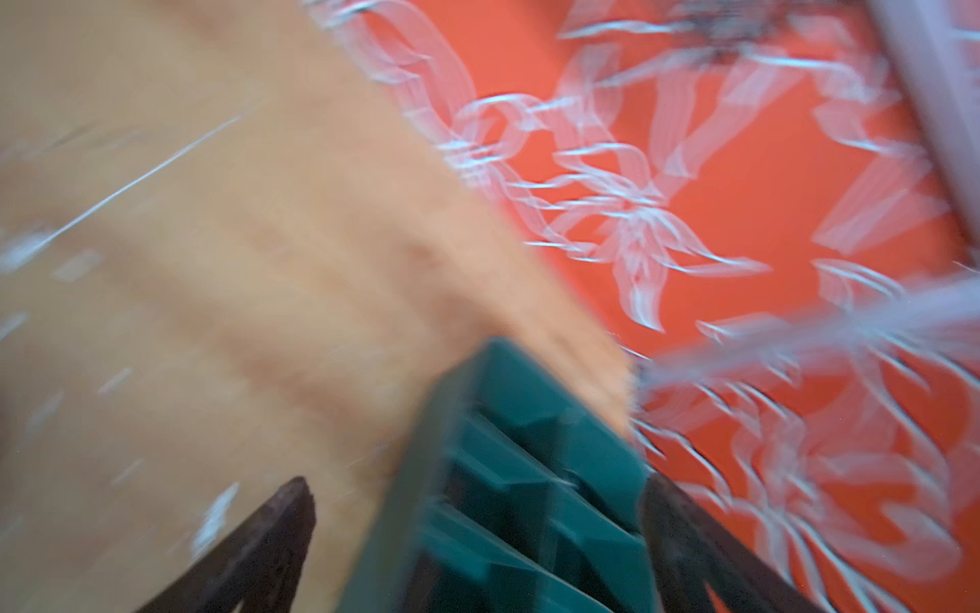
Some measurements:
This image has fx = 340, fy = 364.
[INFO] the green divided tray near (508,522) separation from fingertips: 24.4 cm
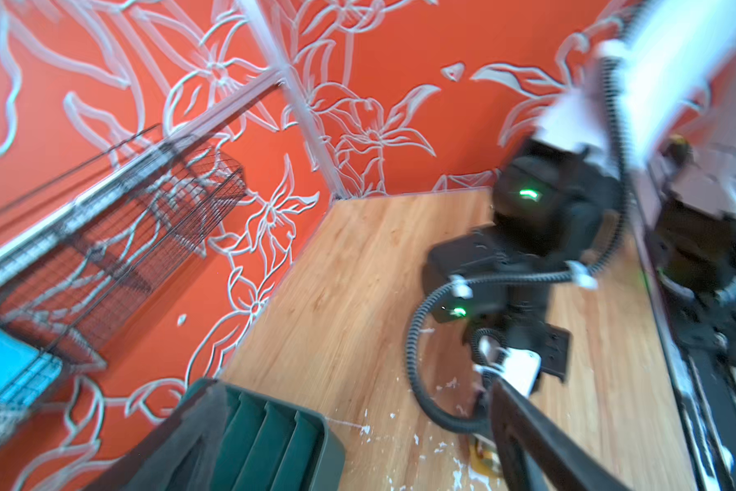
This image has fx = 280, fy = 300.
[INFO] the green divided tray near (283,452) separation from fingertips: 40.7 cm
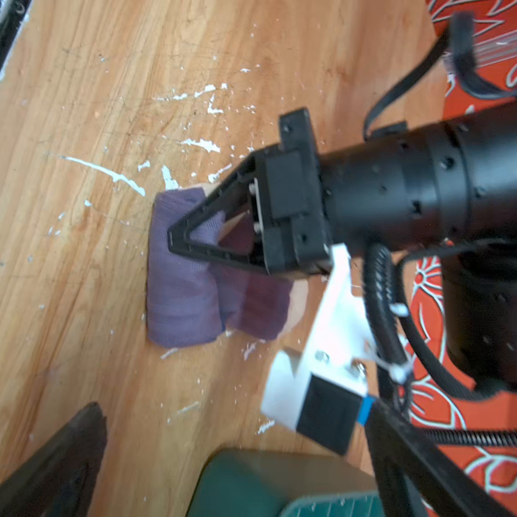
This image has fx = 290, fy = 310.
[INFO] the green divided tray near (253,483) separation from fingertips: 17.2 cm
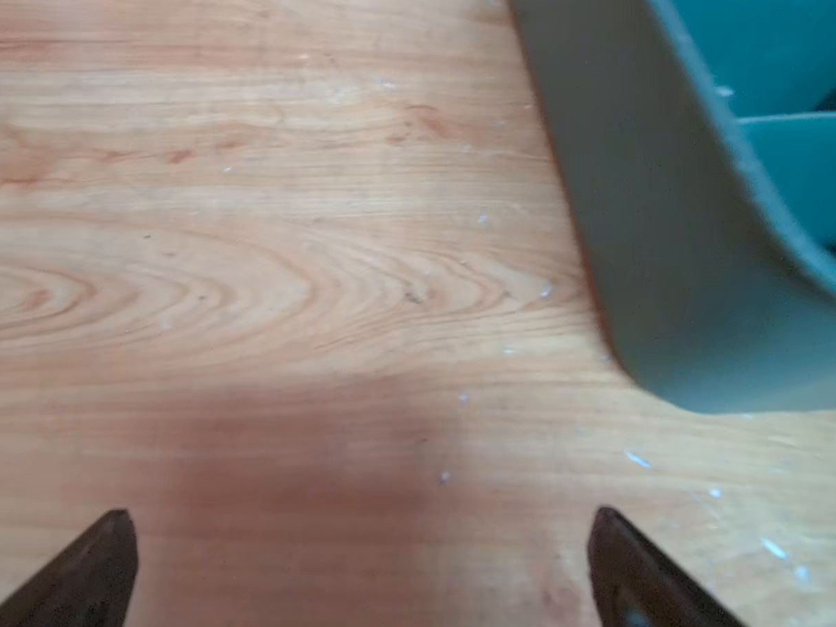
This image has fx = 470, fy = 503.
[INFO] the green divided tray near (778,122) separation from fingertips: 14.2 cm
